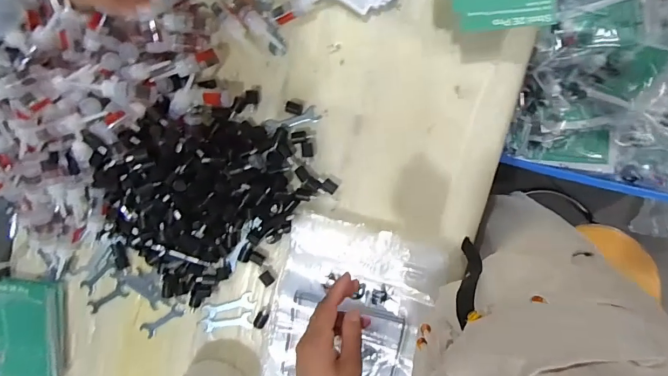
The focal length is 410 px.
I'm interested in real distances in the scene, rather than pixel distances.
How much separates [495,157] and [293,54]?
36.0cm

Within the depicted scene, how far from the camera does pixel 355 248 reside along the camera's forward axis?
2.115 ft

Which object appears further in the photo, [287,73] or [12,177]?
[12,177]

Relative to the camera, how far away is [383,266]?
2.084 ft

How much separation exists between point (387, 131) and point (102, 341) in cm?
66.9

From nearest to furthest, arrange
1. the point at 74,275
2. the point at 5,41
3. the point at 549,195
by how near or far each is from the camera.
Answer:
the point at 5,41 → the point at 74,275 → the point at 549,195

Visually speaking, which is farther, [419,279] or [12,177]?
[12,177]

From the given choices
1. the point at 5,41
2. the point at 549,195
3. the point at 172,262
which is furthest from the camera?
the point at 549,195

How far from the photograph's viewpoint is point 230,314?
2.406 ft

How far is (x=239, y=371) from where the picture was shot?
0.764m

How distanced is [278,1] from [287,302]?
486 millimetres

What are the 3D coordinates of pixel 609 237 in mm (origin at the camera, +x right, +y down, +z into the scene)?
(587, 106, 808)

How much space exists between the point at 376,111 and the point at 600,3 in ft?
1.935

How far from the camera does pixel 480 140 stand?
1.992 ft

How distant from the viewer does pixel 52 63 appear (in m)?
0.646

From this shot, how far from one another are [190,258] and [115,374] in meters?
0.347

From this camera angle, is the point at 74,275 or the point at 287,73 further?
the point at 74,275

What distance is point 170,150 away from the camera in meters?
0.659

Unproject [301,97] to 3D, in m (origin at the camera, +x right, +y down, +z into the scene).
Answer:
(-0.050, -0.146, 0.662)

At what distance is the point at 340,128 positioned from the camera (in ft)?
2.159

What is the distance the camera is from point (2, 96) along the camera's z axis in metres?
0.646

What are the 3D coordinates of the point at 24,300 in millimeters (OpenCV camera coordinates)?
(-539, 197, 784)

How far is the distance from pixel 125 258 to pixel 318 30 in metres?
0.517
